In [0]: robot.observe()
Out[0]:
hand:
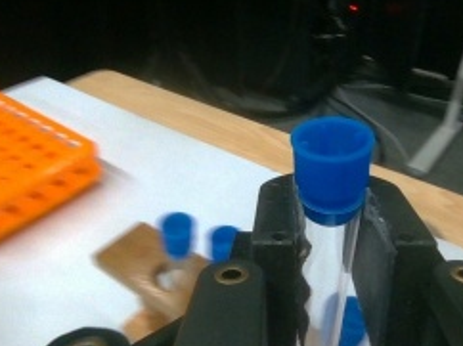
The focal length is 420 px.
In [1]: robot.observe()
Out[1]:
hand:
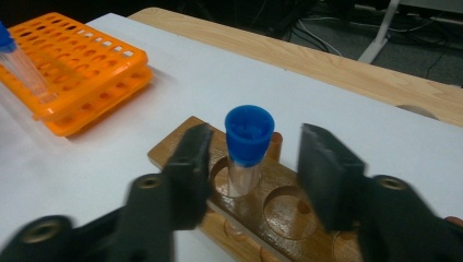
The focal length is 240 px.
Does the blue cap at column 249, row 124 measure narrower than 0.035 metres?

Yes

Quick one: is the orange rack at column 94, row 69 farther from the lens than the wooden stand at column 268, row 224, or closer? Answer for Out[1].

Farther

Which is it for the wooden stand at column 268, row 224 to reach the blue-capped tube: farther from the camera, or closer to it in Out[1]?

Farther

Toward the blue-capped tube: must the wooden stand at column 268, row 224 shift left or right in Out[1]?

Left

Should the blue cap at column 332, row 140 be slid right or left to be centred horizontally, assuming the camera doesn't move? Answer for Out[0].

Left

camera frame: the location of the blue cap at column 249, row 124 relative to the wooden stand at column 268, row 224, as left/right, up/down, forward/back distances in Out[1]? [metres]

Left: 0.008 metres, up: 0.040 metres, back: 0.012 metres

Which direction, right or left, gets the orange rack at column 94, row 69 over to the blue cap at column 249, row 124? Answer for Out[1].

Right

